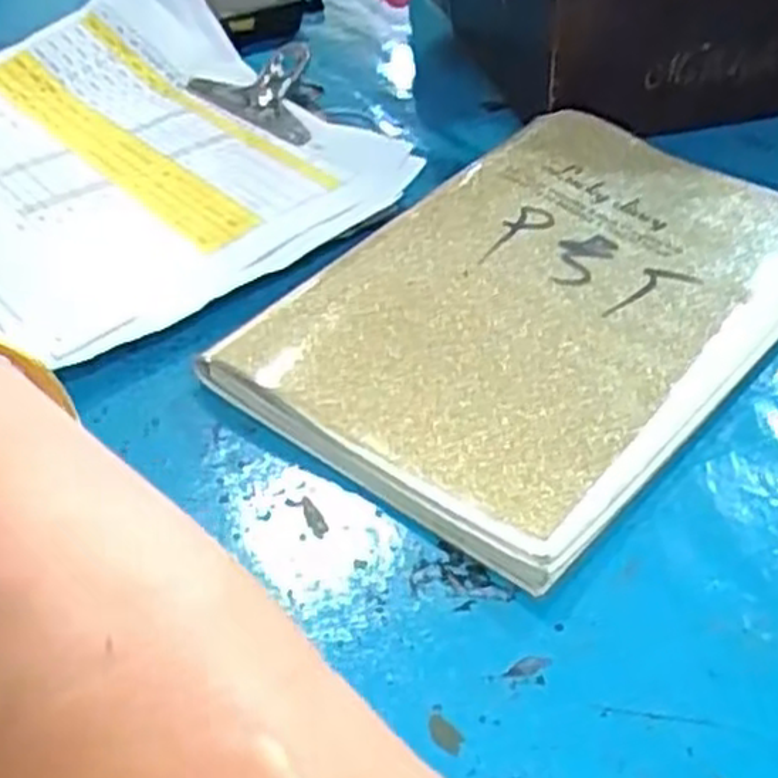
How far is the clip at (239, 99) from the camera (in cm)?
58.6
